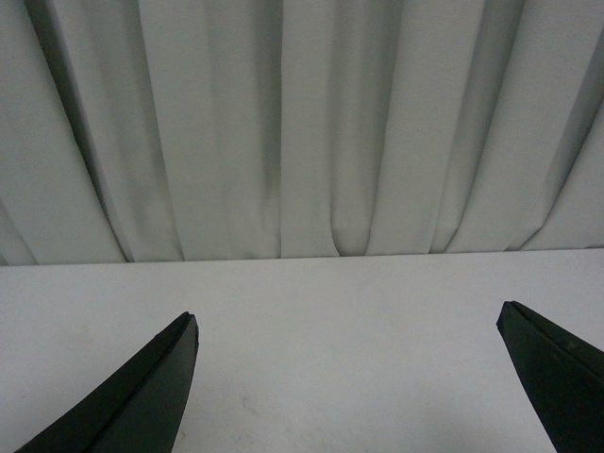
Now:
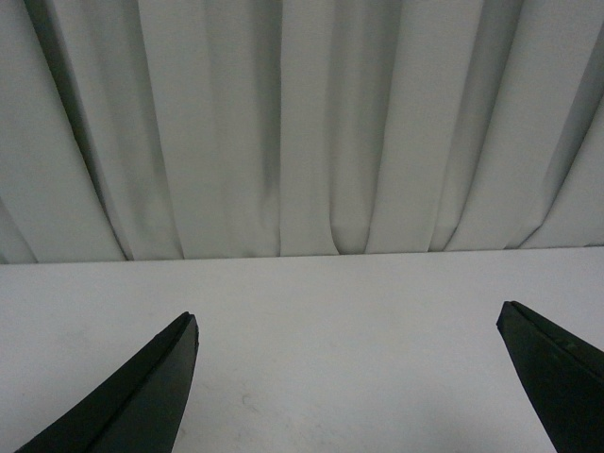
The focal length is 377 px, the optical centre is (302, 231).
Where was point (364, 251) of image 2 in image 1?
[365, 253]
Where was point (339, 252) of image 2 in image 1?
[339, 254]
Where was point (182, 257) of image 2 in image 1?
[182, 258]
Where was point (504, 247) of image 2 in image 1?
[505, 249]
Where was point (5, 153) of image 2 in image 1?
[5, 154]
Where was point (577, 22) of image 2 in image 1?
[578, 24]
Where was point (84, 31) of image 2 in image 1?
[85, 32]
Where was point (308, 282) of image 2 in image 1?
[308, 284]
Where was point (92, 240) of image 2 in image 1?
[92, 241]
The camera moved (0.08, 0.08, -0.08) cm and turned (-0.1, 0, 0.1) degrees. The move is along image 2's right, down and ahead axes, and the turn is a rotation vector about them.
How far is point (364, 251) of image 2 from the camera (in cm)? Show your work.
Match in image 1: (365, 253)
Lens distortion: small
Without the rotation = (365, 253) rotated by (0.1, 0, -0.1) degrees = (365, 252)
Shift in x = 365 − 364 = 1 px, too small to triangulate
Depth by eye ≈ 57.2 cm
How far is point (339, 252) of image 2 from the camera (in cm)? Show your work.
Match in image 1: (339, 254)
Lens distortion: small
Without the rotation = (339, 254) rotated by (0.1, 0, -0.1) degrees = (339, 253)
Shift in y = 253 − 252 = 1 px, too small to triangulate
Depth by eye ≈ 57.3 cm
